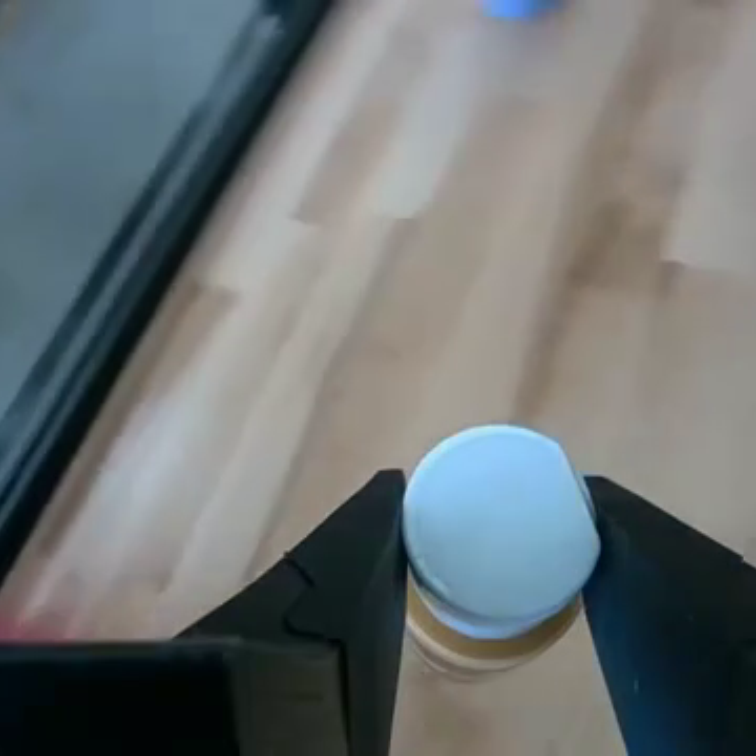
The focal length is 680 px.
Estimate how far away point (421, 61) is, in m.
0.433
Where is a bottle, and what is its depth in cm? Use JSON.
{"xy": [500, 534], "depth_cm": 9.0}
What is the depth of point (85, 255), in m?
1.734
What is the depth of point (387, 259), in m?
0.377
